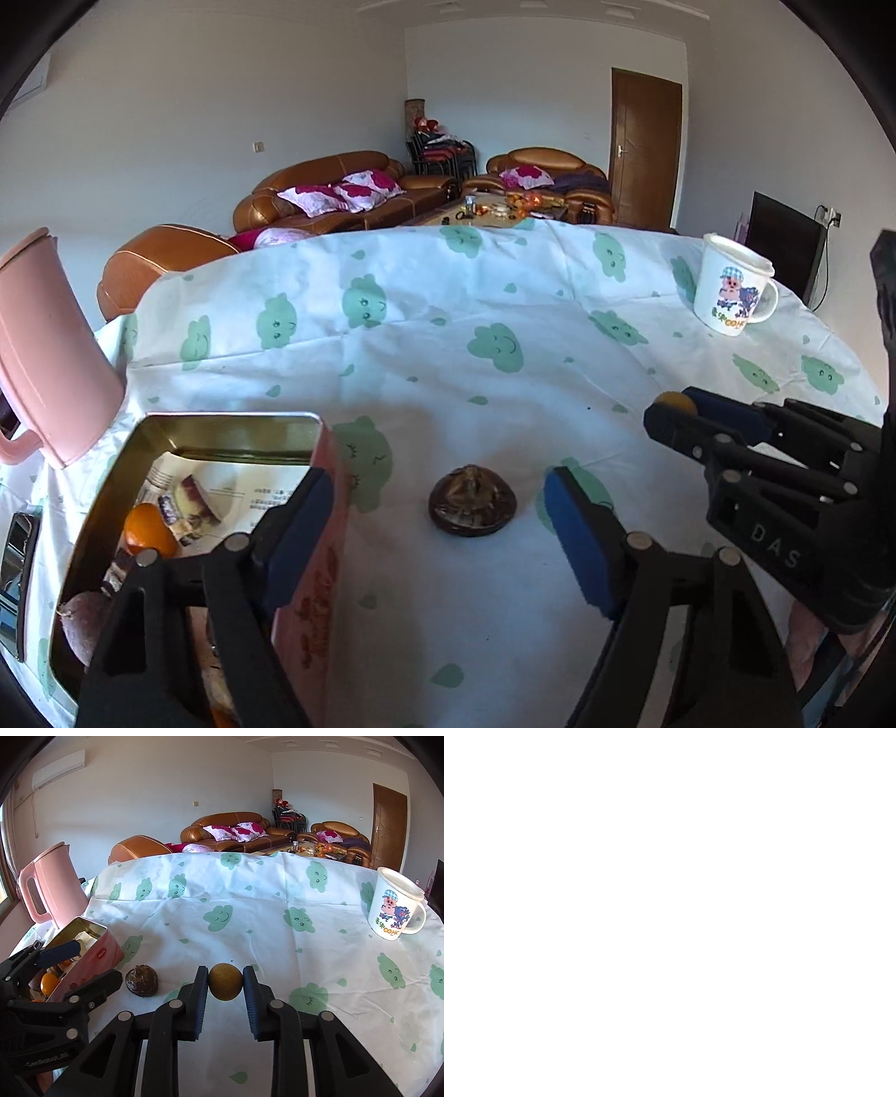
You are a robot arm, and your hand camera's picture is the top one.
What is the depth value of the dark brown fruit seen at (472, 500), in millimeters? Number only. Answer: 153
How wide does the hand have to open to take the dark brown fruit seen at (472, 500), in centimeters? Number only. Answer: 4.1
